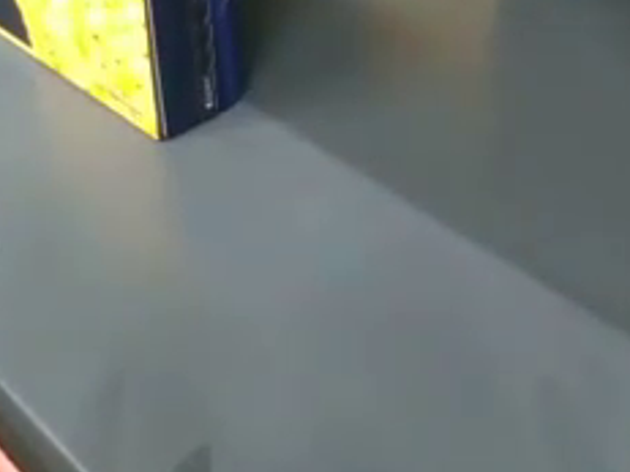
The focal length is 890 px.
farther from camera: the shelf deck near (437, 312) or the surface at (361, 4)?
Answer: The surface at (361, 4) is further.
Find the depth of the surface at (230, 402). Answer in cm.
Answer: It's 23.8 cm away.
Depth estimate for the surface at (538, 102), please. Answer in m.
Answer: It's roughly 0.332 m from the lens.
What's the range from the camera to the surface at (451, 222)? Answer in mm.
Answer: It's about 287 mm away.
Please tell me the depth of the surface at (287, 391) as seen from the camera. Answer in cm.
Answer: About 24.0 cm.
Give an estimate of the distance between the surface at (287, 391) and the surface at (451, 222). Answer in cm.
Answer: Best guess: 8.3 cm.
